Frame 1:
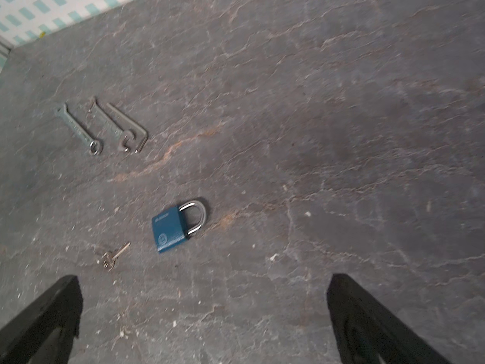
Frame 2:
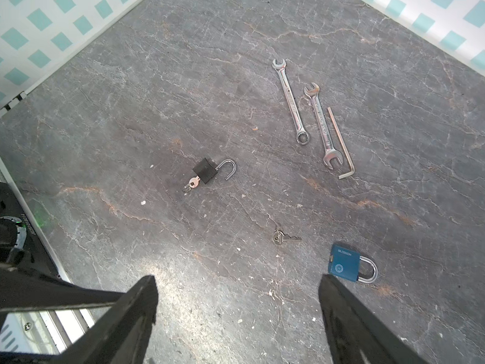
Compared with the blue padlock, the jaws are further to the left in the image.
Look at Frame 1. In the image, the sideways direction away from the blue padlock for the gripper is right.
